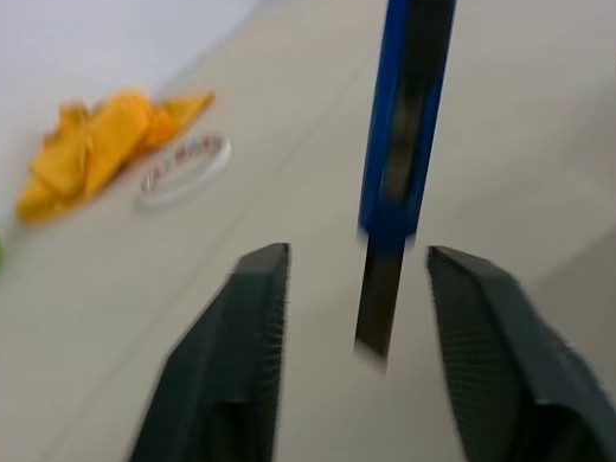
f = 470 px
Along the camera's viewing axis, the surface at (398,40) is 8cm out.
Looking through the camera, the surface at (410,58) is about 8cm away.
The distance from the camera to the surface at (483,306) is 7cm.
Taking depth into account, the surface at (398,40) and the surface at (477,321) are 5cm apart.
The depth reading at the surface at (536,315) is 7cm.
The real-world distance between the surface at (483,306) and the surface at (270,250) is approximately 5cm.
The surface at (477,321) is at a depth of 7cm.
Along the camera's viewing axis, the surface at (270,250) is 11cm out.
